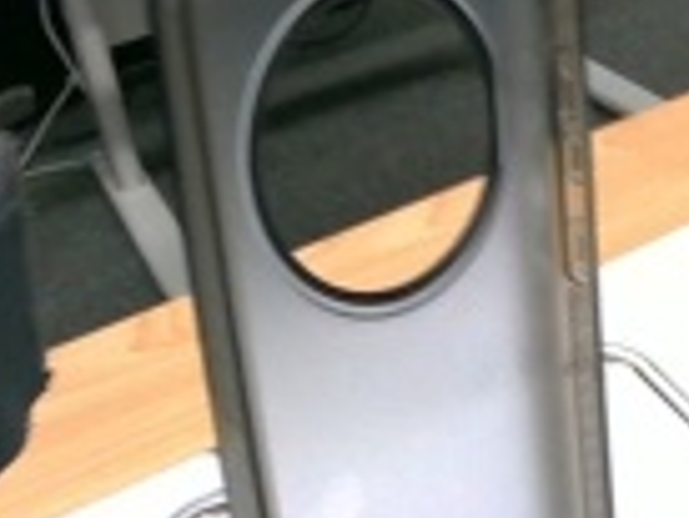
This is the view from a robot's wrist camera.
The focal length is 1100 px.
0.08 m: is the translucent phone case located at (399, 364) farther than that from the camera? Yep
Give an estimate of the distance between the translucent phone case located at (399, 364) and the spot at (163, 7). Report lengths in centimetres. It comes to 7.2 cm.
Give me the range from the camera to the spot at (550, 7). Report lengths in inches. Somewhere near 7.5 in.
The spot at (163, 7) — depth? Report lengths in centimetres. I'd say 14.8 cm.
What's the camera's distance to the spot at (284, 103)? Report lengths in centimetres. Roughly 191.1 cm from the viewpoint.
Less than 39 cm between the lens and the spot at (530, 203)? Yep
